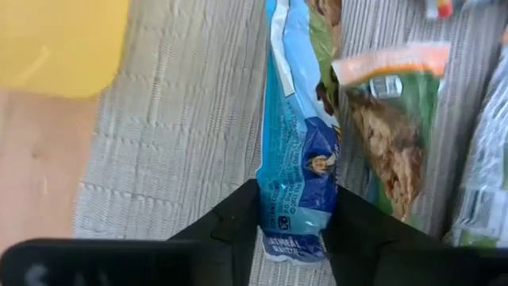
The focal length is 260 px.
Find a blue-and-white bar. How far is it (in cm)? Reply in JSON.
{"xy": [298, 171], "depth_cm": 8.3}
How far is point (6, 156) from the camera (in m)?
0.12
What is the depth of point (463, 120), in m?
0.13
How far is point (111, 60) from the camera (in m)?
0.12
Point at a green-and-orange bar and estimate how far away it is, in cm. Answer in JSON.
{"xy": [394, 119], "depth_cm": 10.0}
